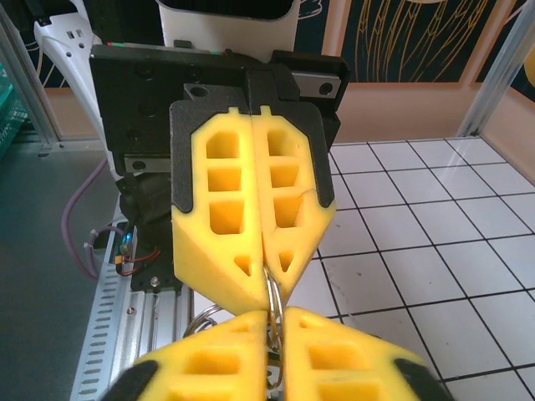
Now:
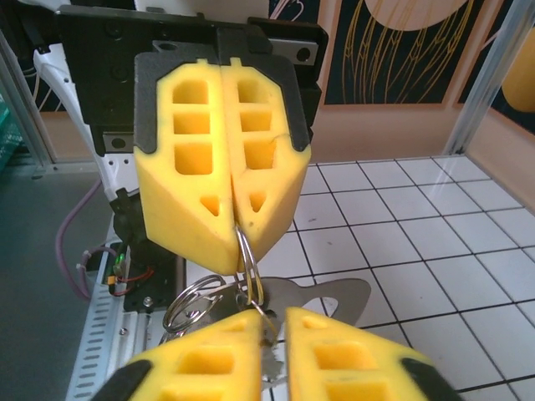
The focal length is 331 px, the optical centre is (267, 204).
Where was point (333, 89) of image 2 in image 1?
hidden
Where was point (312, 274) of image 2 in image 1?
[319, 257]
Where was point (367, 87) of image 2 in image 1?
[381, 64]
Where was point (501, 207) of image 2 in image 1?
[516, 192]
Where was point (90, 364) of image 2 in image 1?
[99, 342]
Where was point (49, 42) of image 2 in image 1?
[50, 13]
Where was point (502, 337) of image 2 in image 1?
[512, 324]
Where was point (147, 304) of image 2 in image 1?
[154, 284]
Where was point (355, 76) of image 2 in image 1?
[369, 52]
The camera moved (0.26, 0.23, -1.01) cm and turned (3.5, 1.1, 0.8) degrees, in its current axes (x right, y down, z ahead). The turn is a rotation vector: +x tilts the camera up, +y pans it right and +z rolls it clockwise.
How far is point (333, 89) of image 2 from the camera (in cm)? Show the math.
Match in image 1: hidden, so can't triangulate
Estimated depth ≈ 74.2 cm
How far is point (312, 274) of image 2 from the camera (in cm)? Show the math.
Match in image 1: (319, 257)
Lens distortion: small
With the camera's turn undone = (319, 257) rotated by (-3.5, -1.1, -0.8) degrees = (314, 277)
Disparity in y = 277 - 274 = 3 px, too small to triangulate
Estimated depth ≈ 53.3 cm
